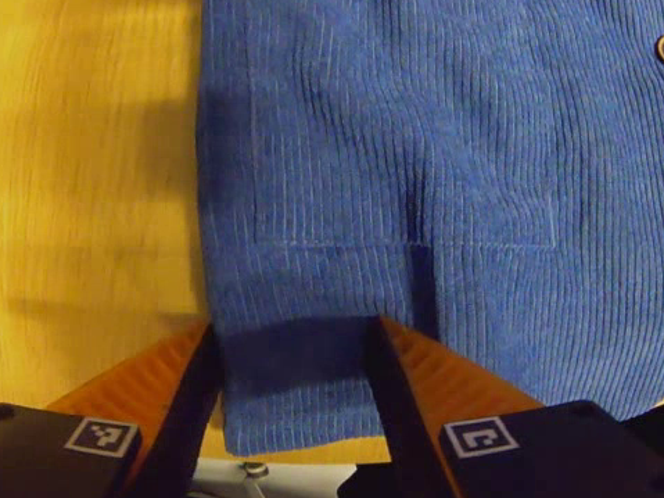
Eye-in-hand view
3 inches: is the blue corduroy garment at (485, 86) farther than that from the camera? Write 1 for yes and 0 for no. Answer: 1
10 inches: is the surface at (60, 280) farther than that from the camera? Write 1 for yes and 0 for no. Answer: 0
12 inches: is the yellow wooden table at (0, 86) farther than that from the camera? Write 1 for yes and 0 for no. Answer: 0
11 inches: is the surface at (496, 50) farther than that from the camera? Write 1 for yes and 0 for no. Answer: 0
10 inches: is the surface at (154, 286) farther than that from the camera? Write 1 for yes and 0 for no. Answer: 0
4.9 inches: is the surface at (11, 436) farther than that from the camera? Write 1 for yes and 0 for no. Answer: 0
